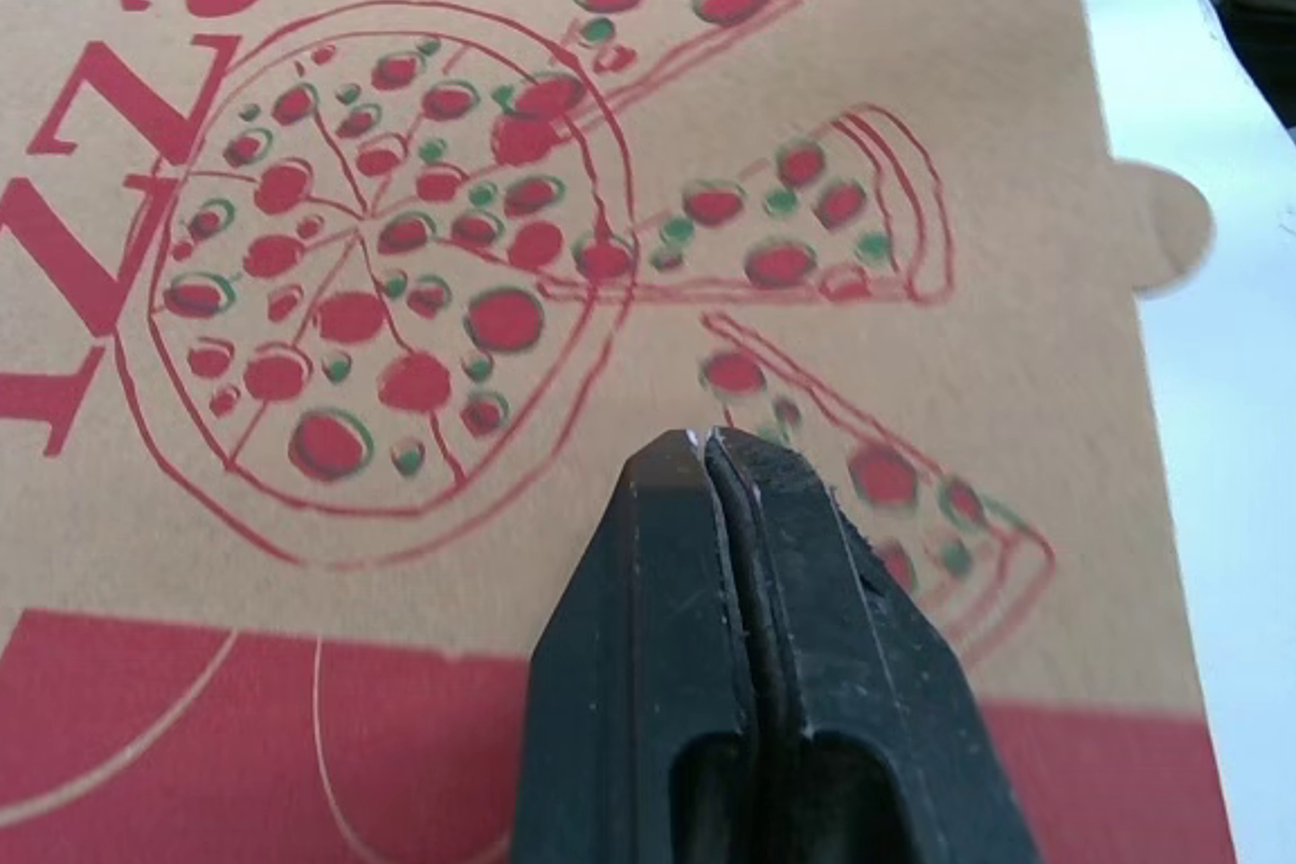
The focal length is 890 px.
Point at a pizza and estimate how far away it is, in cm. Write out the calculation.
Pixel: (955, 547)
Endpoints: (713, 314), (1020, 615)
Size in the image = √((1020 - 713)² + (615 - 314)²) = 430 px
Physical size ≈ 4.9 cm
Distance from the camera = focal length · physical size / size in the image = 890 · 4.9 / 430 = 10.1 cm
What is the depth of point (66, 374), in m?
0.12
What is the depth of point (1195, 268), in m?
0.11
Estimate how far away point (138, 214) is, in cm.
13.8
